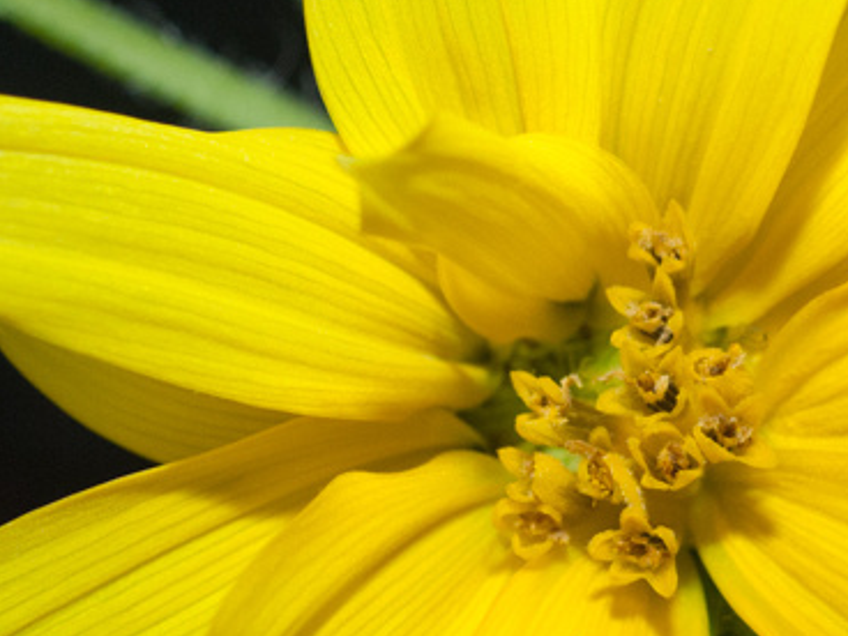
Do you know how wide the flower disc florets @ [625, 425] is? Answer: around 0.010 m
